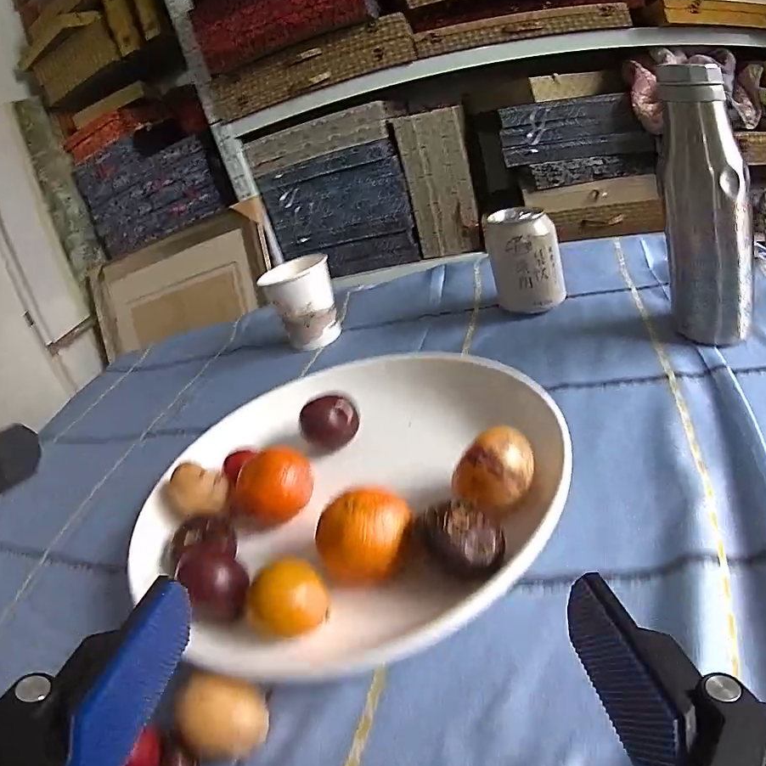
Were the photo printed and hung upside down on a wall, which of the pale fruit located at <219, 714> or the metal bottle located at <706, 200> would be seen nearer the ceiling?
the pale fruit
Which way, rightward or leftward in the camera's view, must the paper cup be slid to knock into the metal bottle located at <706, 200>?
rightward
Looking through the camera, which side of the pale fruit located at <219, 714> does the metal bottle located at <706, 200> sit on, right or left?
right
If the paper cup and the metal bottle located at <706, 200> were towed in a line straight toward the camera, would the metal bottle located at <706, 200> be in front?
yes
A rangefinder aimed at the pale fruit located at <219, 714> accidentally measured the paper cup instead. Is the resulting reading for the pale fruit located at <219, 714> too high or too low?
too high
